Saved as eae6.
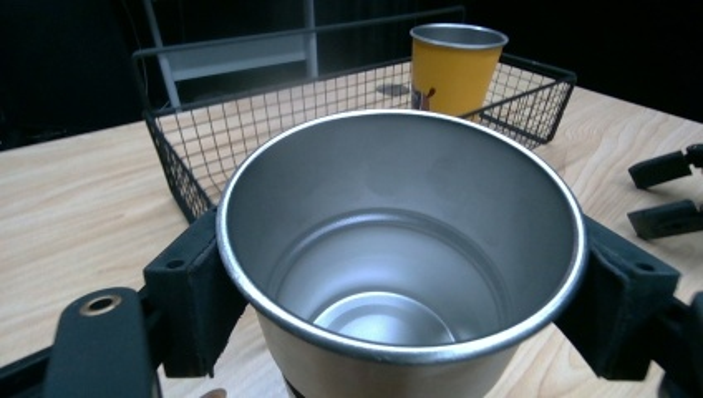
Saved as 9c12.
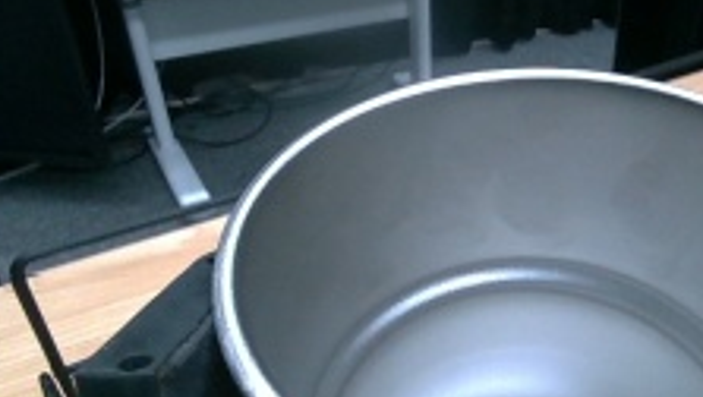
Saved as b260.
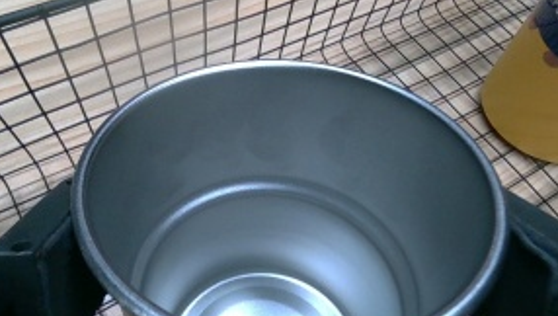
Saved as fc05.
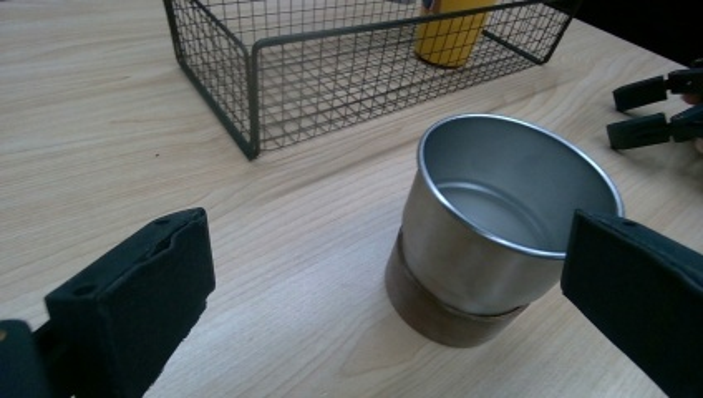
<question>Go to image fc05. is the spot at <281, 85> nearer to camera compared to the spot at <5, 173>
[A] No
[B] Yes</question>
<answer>[A] No</answer>
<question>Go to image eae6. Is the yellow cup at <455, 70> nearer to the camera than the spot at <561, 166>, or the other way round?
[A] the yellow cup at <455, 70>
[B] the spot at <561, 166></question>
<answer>[A] the yellow cup at <455, 70></answer>
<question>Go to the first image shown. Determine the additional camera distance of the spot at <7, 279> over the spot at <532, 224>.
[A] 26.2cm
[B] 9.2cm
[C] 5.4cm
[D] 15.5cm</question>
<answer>[D] 15.5cm</answer>
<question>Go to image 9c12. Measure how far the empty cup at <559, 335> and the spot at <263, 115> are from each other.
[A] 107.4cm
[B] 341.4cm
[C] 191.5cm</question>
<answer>[C] 191.5cm</answer>
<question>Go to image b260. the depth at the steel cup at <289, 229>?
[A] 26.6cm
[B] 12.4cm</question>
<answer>[B] 12.4cm</answer>
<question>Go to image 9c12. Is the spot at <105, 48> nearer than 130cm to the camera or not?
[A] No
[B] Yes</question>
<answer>[A] No</answer>
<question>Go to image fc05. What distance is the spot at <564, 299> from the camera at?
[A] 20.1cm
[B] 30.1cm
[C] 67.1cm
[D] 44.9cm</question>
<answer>[A] 20.1cm</answer>
